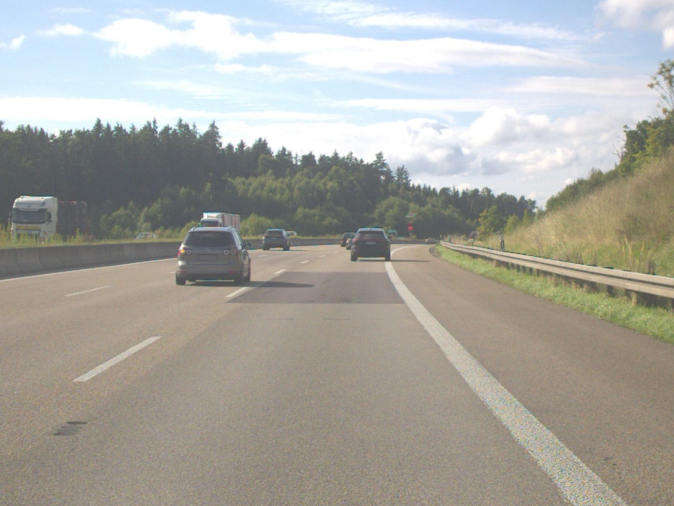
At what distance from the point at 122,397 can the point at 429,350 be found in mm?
6178

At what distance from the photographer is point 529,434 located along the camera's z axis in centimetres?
1104

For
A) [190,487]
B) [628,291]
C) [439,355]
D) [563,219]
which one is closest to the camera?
[190,487]

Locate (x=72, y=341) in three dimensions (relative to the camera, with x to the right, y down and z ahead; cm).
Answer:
(-349, 116, 1981)

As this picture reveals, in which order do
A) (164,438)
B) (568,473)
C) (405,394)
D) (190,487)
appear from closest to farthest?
(190,487), (568,473), (164,438), (405,394)

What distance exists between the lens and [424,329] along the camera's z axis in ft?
73.7

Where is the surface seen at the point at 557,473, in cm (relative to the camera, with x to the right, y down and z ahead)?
(139, 138, 941)

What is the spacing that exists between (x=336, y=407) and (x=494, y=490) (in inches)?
163

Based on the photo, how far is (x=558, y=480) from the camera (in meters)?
9.19

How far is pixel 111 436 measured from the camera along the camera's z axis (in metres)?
11.0

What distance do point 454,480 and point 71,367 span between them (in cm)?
802

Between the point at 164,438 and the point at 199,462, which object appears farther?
the point at 164,438

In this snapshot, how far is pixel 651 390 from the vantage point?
1429 centimetres

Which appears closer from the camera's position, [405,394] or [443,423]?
[443,423]

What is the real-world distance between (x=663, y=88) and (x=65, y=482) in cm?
5625

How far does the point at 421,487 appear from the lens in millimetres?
8913

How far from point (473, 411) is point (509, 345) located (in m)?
7.11

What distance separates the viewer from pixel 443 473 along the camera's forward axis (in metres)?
9.34

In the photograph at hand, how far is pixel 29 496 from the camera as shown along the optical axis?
330 inches

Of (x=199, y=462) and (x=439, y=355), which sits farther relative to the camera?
(x=439, y=355)

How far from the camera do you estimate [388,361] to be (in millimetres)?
17315

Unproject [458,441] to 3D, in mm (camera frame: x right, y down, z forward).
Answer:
(883, 1357, 10856)

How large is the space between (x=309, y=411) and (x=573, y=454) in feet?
9.57
